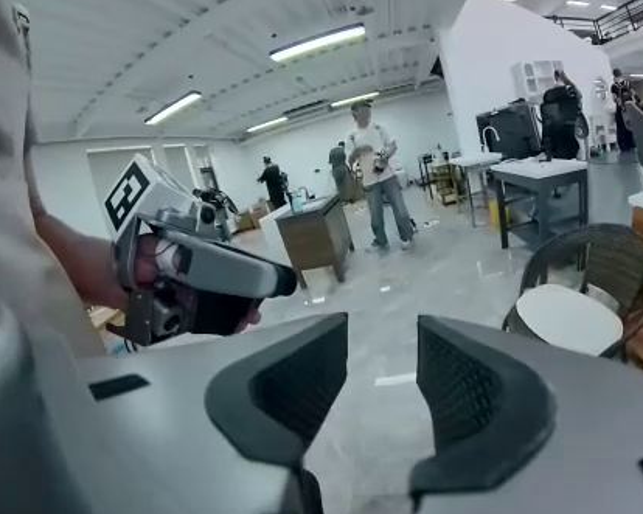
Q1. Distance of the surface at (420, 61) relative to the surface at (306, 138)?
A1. 3.21 metres.

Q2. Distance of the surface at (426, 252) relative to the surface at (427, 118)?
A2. 4.14 metres.

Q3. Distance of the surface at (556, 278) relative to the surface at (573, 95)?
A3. 2.07 metres.

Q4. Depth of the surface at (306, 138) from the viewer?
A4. 5.38 metres.

